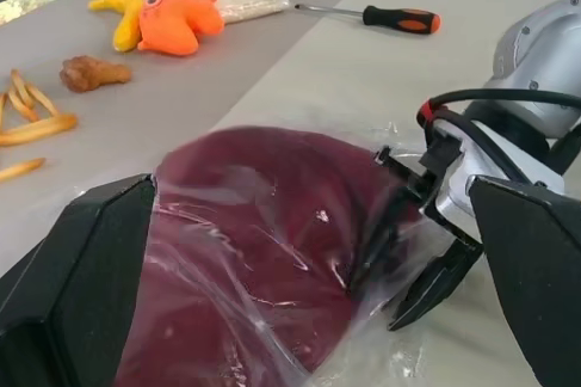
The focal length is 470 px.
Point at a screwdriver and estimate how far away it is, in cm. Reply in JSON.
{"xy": [408, 20], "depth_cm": 50.8}
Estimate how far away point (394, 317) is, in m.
0.253
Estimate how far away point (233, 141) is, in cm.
29.4
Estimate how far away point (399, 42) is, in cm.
50.2
